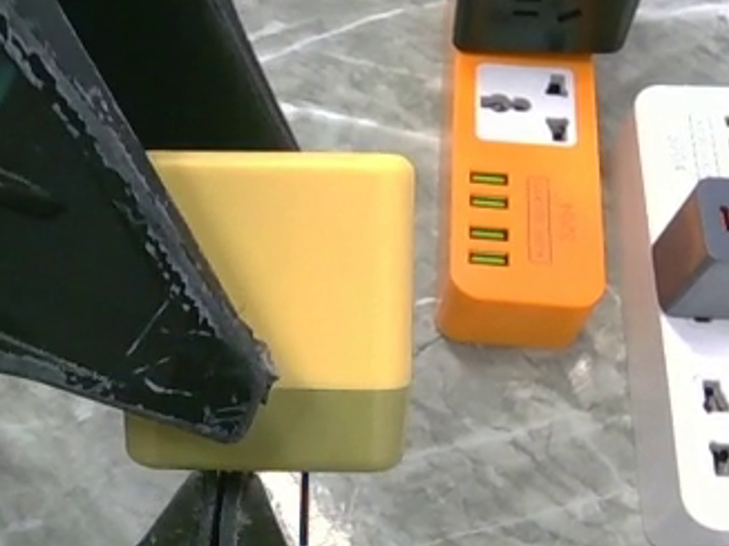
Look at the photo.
(1) Someone sees this photo reflected in a mirror. Which half, right or left, should they look at to find the orange power strip?
Solution: left
(2) With the camera turning leftward, would whatever is at the centre of the current view leave the shot earlier or later than the orange power strip?
Solution: later
